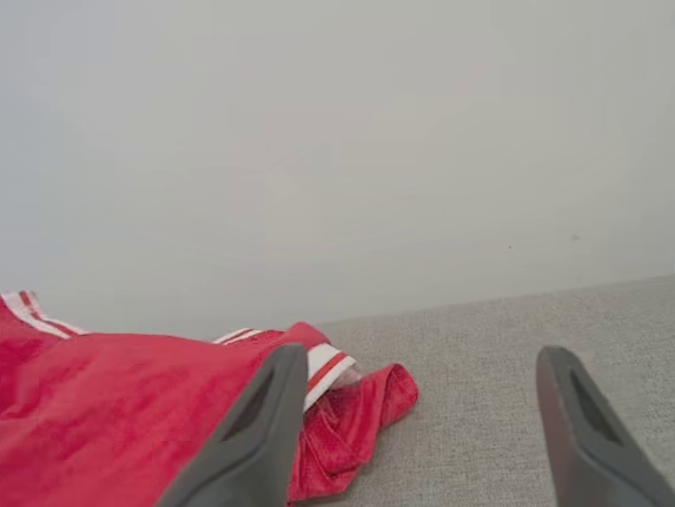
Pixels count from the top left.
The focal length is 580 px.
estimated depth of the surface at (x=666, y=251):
55.1 cm
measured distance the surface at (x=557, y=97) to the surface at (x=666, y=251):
19.5 cm
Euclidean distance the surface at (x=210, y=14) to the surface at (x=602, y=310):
40.9 cm
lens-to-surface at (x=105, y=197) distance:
60.8 cm
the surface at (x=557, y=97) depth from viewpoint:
51.7 cm
